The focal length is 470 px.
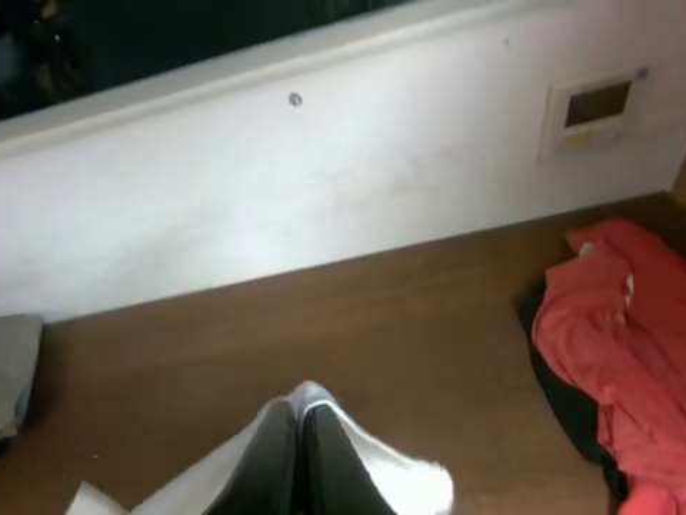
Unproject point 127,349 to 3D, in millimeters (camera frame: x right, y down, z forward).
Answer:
(-390, 167, 806)

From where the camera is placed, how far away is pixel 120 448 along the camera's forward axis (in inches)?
26.91

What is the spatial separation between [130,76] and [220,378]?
0.475 meters

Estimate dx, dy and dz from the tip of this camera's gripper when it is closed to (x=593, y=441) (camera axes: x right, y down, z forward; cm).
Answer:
(31.0, 18.8, 49.4)

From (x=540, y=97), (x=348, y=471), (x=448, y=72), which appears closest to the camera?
(x=348, y=471)

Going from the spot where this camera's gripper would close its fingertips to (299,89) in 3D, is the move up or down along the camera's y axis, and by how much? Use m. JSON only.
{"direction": "up", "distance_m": 0.254}

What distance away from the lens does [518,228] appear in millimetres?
843

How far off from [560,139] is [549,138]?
0.063 feet

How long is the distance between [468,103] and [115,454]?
73.2 centimetres

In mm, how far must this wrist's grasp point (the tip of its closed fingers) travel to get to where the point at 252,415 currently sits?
640

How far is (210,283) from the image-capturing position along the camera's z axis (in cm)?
85.9

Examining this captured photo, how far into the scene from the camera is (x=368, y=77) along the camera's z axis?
0.606 metres

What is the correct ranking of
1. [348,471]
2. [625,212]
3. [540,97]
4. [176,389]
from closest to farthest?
[348,471]
[540,97]
[176,389]
[625,212]

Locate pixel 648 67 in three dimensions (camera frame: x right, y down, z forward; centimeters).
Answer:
(40.5, -25.3, 65.4)

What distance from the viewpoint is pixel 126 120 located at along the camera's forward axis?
1.957 ft

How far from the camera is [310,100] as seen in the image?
2.027ft

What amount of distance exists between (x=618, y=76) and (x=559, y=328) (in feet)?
1.150

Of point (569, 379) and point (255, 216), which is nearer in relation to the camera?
point (569, 379)

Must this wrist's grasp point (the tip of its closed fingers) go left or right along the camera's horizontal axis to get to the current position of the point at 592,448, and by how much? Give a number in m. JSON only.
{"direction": "right", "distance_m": 0.307}

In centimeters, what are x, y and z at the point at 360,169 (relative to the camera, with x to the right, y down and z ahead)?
(2.5, -13.5, 71.7)

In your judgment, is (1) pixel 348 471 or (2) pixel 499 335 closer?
(1) pixel 348 471

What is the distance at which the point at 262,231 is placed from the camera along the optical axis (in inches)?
30.78

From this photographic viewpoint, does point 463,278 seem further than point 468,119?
Yes

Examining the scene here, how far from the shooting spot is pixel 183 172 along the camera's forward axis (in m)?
0.670

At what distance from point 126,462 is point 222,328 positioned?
0.255 m

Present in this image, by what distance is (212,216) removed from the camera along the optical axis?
0.741 metres

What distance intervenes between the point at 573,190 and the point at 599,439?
409 millimetres
